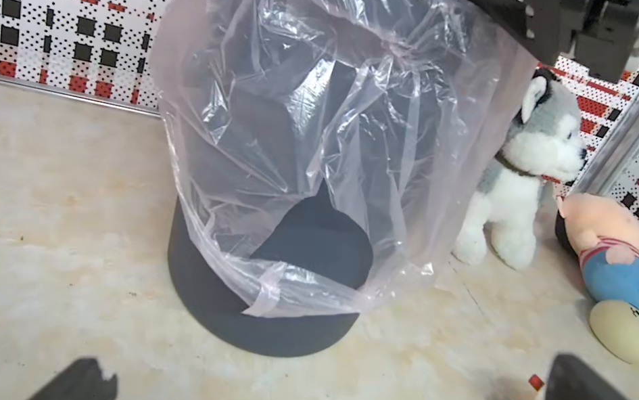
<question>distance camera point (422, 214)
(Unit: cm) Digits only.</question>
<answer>28.0</answer>
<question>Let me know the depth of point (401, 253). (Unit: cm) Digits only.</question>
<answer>31.2</answer>
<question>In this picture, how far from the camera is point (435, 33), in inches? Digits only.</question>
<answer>8.5</answer>
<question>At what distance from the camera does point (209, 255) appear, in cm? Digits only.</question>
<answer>30.0</answer>
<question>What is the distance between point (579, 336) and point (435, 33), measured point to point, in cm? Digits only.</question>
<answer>48.2</answer>
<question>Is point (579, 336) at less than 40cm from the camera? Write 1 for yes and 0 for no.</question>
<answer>0</answer>
